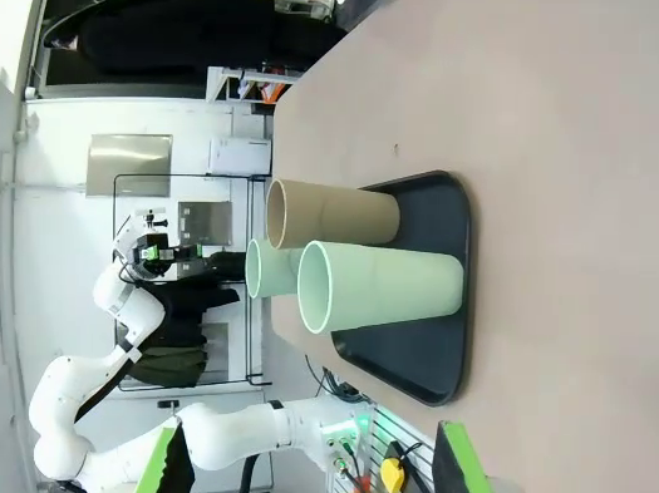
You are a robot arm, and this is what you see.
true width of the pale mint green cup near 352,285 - 7 centimeters
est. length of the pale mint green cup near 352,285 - 17 centimeters
